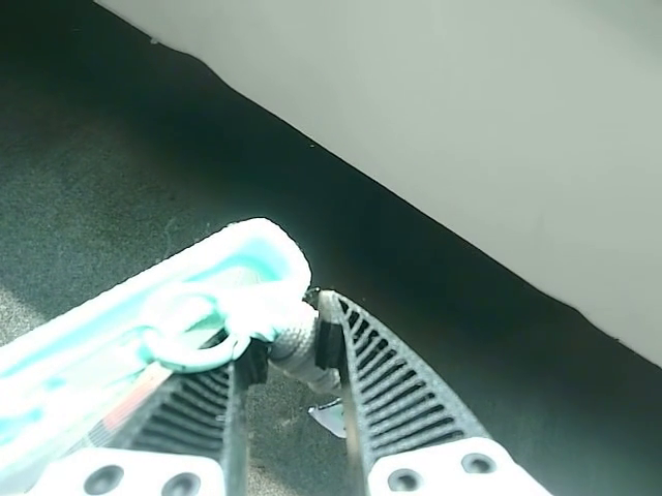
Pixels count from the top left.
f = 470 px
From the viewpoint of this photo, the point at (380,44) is 27cm away.
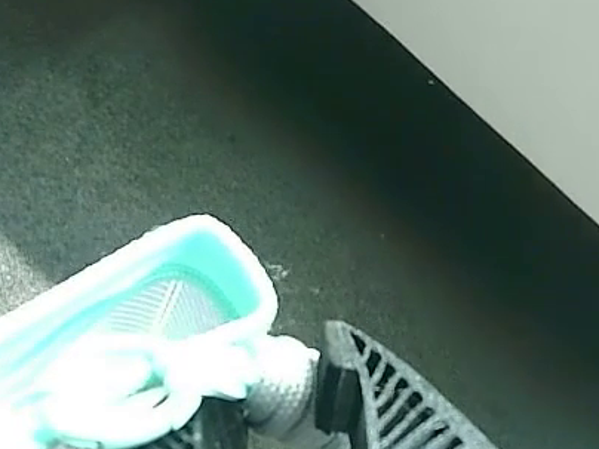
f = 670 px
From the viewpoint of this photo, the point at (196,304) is 12cm away.
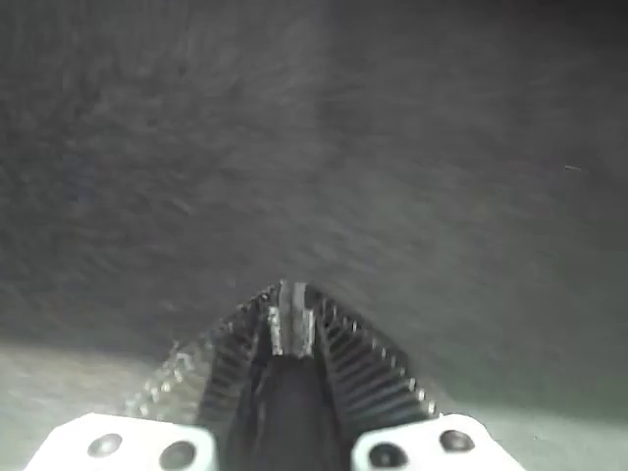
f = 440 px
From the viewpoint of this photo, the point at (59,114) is 15cm away.
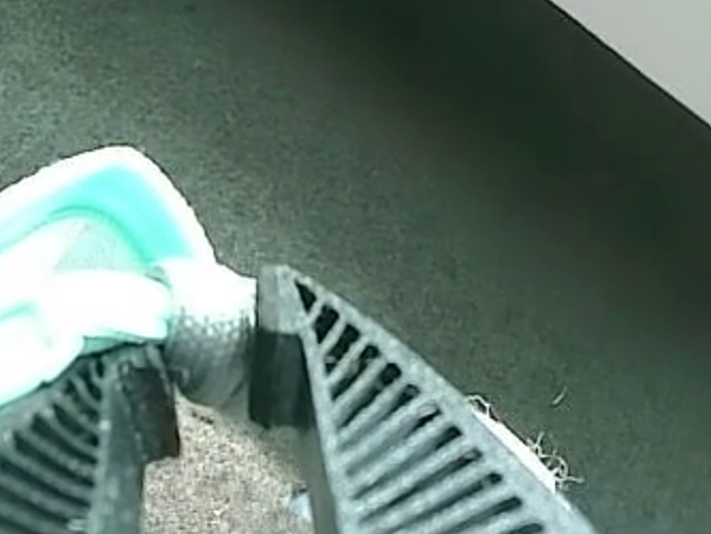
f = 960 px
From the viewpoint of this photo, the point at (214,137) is 30cm away.
